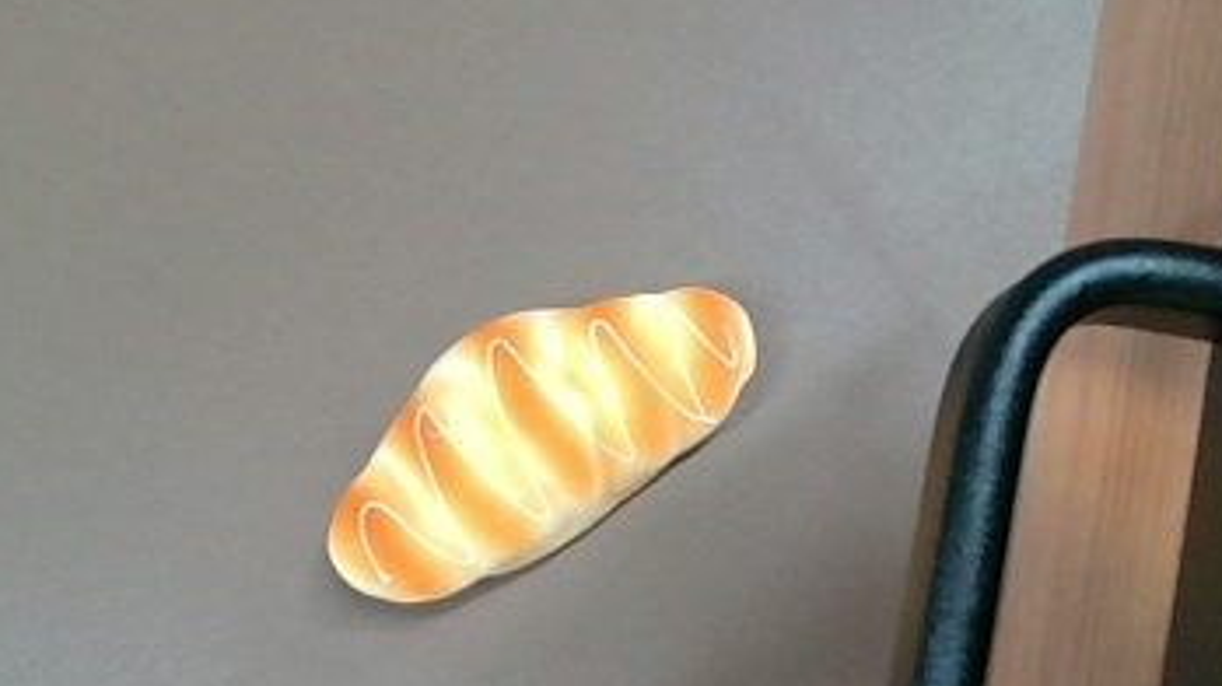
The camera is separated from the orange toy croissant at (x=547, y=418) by 36 cm.
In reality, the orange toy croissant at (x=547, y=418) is 6 cm wide.
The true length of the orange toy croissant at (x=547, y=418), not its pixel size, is 13 cm.
